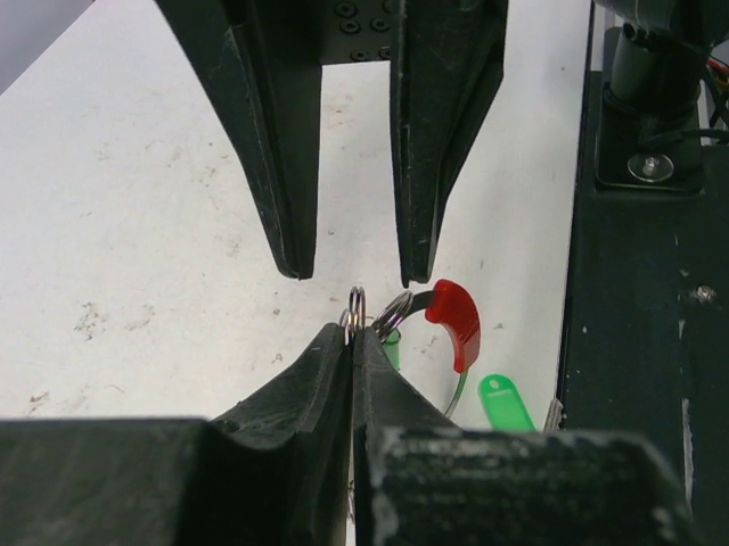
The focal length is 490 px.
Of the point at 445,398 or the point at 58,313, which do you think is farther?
the point at 58,313

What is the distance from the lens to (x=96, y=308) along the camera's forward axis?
15.58 inches

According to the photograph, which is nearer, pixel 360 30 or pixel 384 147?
pixel 360 30

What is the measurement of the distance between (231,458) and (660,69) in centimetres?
40.6

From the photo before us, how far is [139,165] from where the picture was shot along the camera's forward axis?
0.493 metres

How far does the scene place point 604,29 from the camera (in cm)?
46.9

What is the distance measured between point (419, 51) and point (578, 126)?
340mm

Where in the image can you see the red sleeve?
(453, 322)

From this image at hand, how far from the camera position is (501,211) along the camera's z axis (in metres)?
0.369

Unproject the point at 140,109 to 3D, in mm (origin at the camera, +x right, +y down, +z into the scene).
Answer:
(-250, -183, 552)

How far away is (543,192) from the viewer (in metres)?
0.371

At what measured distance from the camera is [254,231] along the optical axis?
0.409 metres

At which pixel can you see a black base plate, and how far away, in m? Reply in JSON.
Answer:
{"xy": [686, 342], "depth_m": 0.286}

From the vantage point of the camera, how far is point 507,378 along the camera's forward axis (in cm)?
29.6

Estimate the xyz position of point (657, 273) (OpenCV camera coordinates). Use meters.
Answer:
(0.189, 0.000, 0.314)

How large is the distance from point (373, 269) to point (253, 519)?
0.314m

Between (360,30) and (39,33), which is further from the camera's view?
(39,33)

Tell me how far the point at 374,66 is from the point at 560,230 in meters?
0.271

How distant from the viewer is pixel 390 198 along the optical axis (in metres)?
0.398
